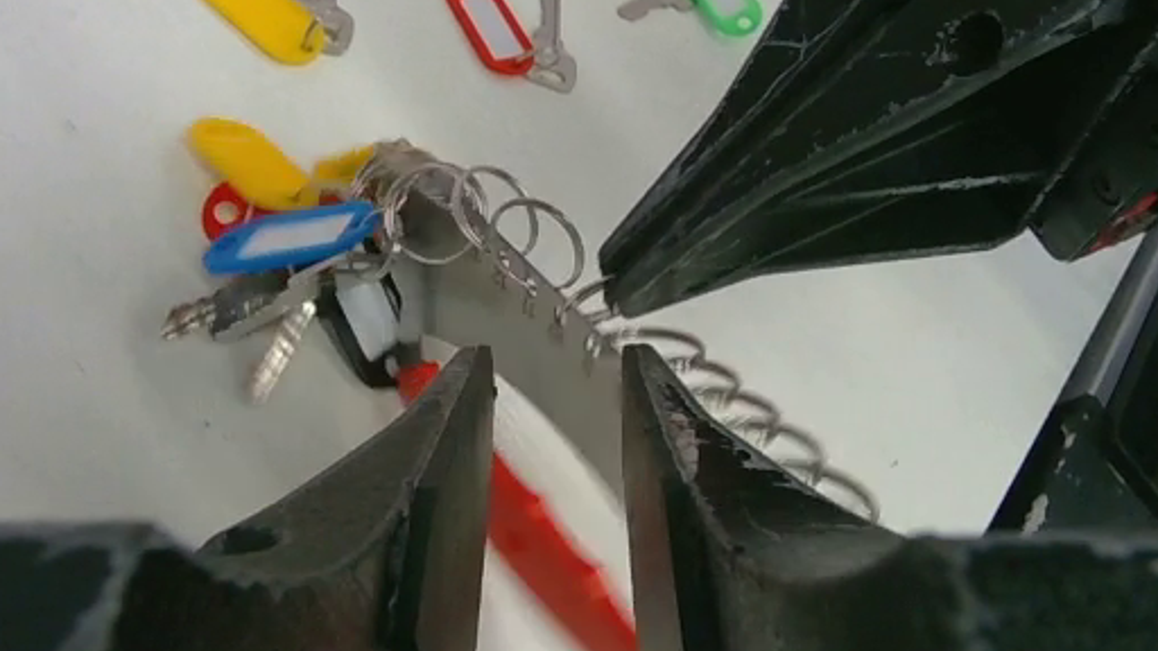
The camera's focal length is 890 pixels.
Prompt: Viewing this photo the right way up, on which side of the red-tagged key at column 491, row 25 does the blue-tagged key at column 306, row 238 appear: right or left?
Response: left

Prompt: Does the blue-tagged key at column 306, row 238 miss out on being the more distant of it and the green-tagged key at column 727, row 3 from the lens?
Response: yes

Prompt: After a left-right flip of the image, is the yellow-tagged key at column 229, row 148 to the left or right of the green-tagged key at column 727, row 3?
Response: right

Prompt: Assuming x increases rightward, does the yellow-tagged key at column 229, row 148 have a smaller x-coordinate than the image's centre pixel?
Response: yes

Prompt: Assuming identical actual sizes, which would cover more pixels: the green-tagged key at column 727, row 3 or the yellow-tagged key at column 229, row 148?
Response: the yellow-tagged key

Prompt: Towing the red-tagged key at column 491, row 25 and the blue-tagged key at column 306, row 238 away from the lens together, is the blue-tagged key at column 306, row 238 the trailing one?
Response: yes

